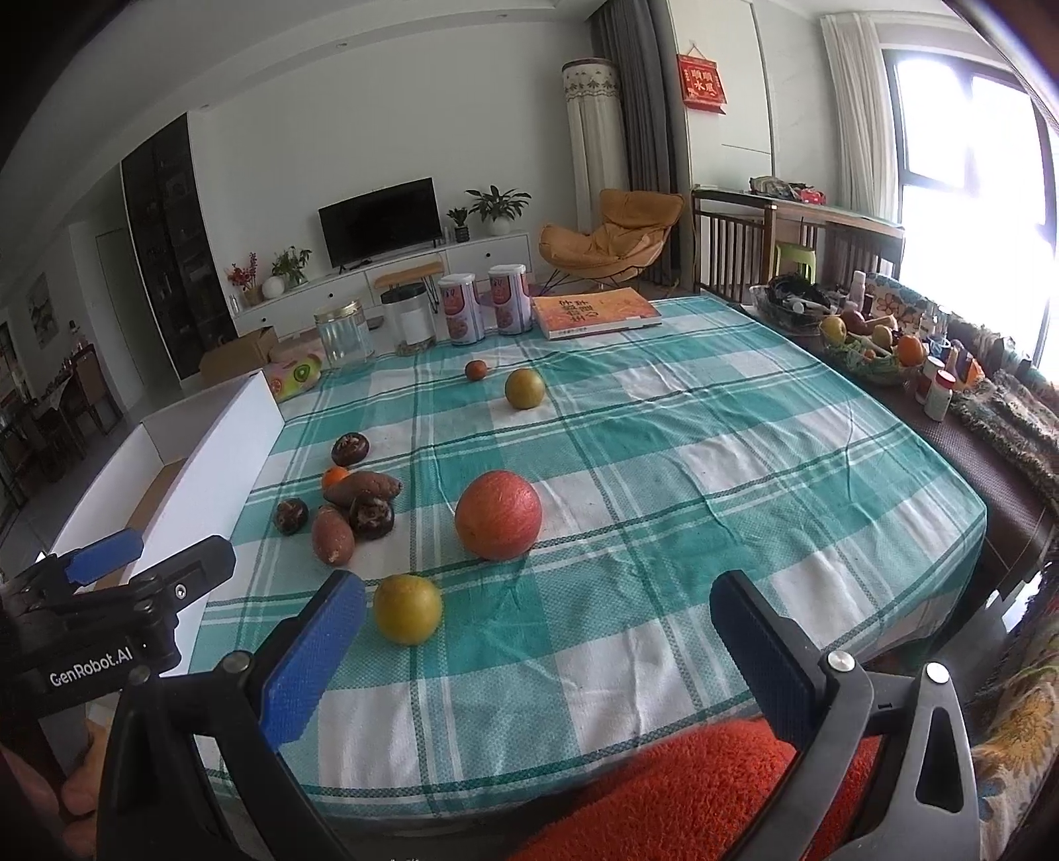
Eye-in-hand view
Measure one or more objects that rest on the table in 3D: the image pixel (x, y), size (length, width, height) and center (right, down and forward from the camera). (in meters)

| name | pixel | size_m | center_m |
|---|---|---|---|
| yellow-green round fruit | [408, 608] | [0.046, 0.037, 0.045] | [-0.083, 0.128, 0.254] |
| red pomegranate | [498, 517] | [0.063, 0.044, 0.064] | [-0.021, 0.075, 0.301] |

